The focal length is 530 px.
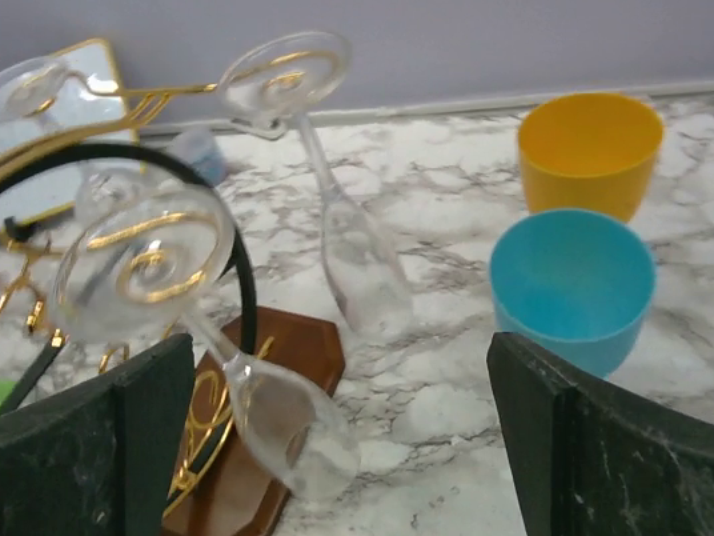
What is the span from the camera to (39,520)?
77 mm

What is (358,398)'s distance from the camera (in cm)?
43.7

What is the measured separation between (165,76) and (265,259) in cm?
35.5

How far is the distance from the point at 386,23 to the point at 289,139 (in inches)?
7.39

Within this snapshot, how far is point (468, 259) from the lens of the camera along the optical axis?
495 mm

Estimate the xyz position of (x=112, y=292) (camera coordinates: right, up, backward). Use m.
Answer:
(-0.088, -0.009, -0.189)

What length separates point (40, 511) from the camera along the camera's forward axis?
77 millimetres

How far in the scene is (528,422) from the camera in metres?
0.12

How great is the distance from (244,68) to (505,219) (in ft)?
1.05

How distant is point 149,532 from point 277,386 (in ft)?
0.48

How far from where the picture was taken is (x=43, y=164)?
0.823 feet

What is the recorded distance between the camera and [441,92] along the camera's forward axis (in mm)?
659

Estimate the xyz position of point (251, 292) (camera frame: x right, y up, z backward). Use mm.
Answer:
(-86, -20, -426)

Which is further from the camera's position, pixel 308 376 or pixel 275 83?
pixel 308 376

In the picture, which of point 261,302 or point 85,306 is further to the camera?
point 261,302

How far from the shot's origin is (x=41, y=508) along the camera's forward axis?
7.7 centimetres

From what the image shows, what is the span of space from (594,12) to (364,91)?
280 millimetres

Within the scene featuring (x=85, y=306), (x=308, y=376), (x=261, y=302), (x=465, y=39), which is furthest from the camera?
(x=465, y=39)

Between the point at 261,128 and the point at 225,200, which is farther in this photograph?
the point at 261,128

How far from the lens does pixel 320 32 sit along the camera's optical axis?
0.61m

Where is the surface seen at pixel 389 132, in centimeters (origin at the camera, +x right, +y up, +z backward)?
(4.0, 16.5, -64.5)

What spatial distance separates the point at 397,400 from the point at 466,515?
0.10 meters

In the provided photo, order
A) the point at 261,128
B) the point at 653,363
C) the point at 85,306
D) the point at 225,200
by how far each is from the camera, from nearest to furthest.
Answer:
the point at 85,306 < the point at 653,363 < the point at 225,200 < the point at 261,128
